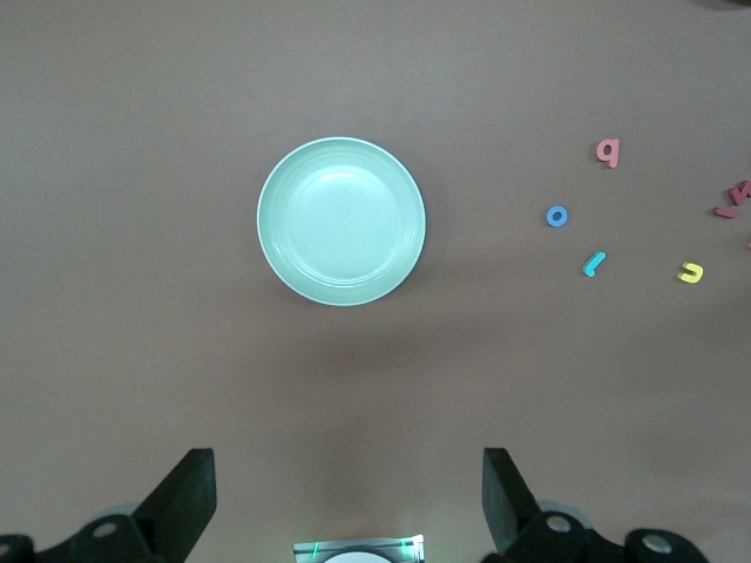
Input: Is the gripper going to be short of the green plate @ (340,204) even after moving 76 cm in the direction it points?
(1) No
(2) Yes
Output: (1)
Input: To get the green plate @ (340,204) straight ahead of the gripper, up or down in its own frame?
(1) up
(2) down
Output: (1)
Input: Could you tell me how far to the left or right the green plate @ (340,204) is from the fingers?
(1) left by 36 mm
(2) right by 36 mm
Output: (1)
